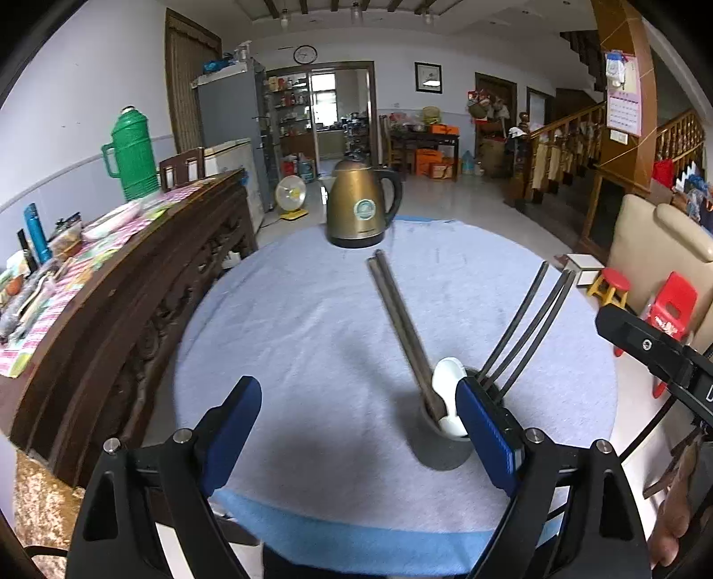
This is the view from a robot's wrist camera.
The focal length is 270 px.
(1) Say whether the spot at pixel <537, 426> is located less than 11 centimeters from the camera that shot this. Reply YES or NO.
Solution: NO
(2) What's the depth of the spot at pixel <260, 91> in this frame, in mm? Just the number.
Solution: 2203
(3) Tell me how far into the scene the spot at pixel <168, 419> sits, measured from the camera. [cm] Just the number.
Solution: 33.7
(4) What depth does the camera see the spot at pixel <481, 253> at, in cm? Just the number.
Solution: 64.0
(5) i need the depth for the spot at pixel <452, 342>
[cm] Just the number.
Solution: 41.4
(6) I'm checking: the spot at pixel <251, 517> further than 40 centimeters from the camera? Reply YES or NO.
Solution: NO
